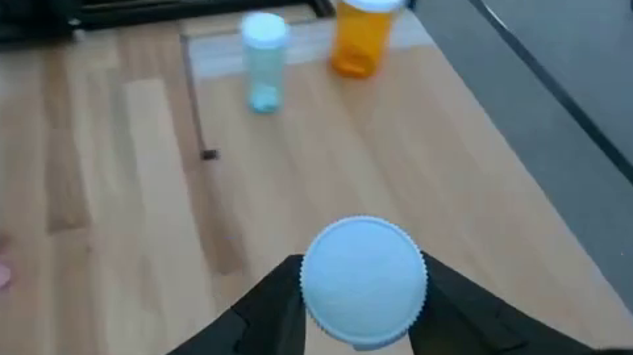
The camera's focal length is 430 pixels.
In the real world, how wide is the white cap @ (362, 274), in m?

About 0.025 m across.

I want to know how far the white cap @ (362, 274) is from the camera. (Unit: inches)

The depth is 3.4 in.

